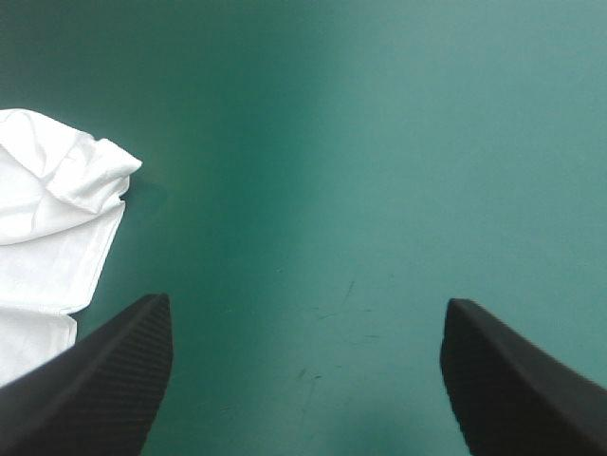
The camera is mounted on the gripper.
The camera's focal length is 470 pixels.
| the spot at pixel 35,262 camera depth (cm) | 46 |
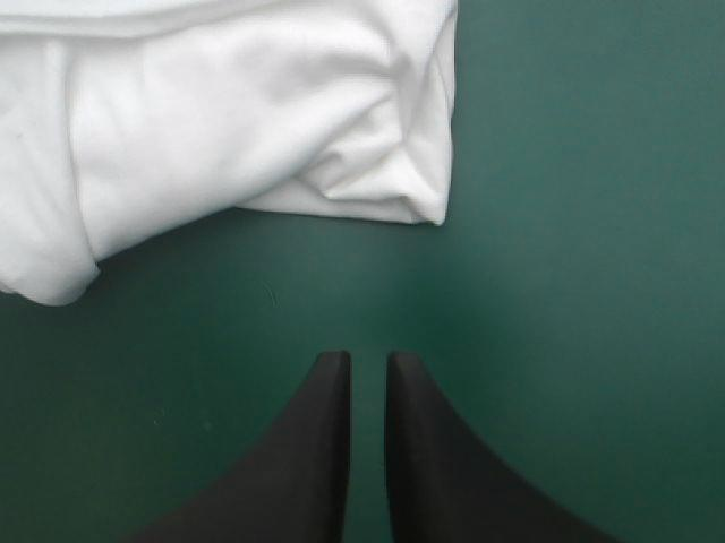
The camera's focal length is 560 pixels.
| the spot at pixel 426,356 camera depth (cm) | 26 |
